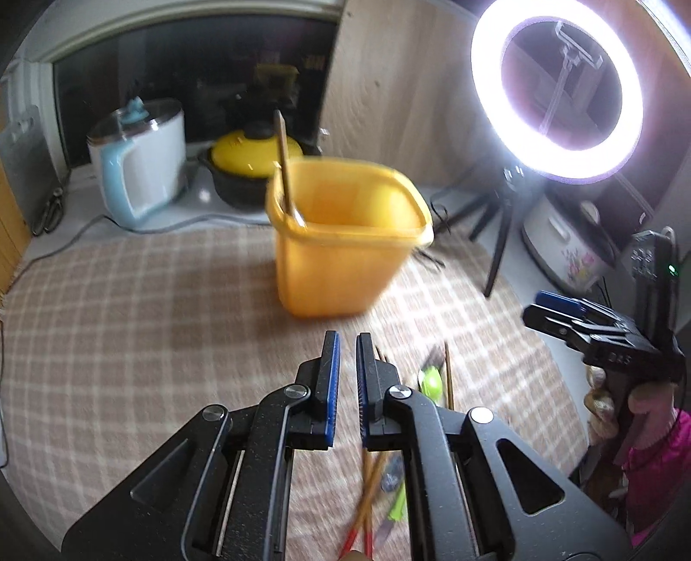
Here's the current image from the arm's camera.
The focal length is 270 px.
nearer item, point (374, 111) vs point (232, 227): point (232, 227)
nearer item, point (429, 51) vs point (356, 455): point (356, 455)
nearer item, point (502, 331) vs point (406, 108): point (502, 331)
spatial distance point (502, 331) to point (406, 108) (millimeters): 436
